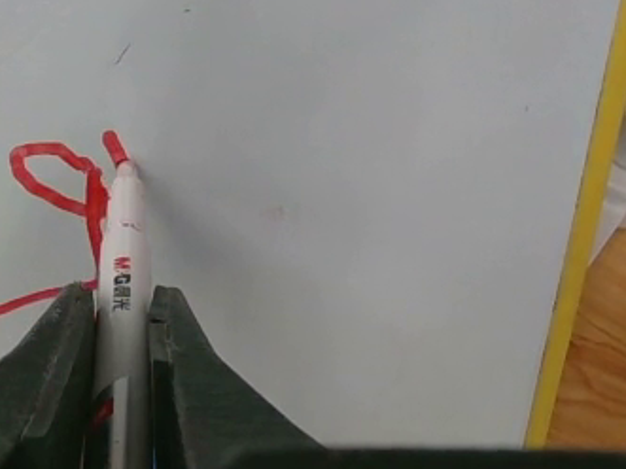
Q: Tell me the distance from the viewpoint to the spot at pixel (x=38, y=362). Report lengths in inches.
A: roughly 4.0 inches
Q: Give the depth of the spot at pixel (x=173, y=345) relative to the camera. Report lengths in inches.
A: roughly 4.4 inches
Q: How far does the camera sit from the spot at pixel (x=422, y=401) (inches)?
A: roughly 9.4 inches
